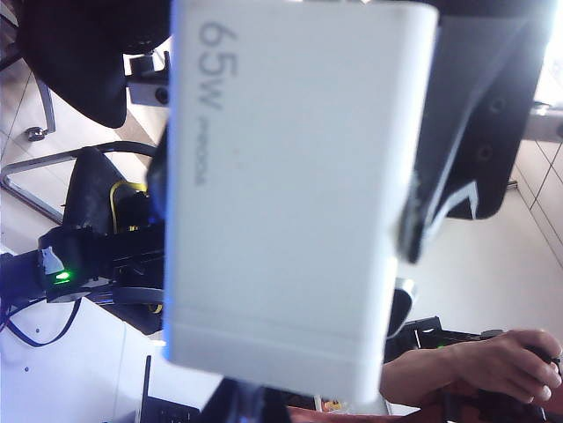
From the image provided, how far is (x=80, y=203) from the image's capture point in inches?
43.98

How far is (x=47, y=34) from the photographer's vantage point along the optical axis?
111.5 centimetres

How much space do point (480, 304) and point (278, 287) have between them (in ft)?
13.338

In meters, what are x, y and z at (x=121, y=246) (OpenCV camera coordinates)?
(-0.192, 0.039, 0.461)

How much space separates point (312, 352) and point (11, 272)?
505 millimetres

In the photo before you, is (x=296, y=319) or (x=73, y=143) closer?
(x=296, y=319)

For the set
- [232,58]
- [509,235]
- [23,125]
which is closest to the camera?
[232,58]

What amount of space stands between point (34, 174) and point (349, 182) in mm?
1705

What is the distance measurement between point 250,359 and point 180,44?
57 mm

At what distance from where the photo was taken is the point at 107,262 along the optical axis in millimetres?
456

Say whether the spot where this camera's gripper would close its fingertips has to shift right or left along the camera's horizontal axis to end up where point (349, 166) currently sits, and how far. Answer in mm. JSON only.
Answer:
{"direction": "right", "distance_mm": 19}

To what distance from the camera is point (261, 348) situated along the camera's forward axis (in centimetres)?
7.4

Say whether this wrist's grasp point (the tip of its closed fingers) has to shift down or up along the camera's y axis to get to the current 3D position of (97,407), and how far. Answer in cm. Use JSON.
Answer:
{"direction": "down", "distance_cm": 24.3}

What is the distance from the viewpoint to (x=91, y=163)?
122.9cm

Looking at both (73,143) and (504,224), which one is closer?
(73,143)

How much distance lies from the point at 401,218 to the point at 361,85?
0.077ft

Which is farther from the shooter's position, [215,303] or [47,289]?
[47,289]

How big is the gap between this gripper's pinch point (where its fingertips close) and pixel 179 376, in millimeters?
811

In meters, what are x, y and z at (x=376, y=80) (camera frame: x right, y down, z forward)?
(0.013, -0.020, 0.062)

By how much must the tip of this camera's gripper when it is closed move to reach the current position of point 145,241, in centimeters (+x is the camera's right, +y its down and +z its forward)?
(-15.6, -0.5, 36.6)

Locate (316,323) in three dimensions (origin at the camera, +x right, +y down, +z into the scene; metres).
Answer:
(0.005, 0.020, 0.071)

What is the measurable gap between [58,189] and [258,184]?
1764 millimetres

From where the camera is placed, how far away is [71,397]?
537mm

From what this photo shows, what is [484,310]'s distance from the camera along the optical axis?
3622 mm

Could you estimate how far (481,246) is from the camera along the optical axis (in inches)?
153.67

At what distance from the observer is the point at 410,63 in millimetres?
61

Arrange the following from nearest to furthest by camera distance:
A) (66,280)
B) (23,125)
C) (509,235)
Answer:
(66,280) → (23,125) → (509,235)
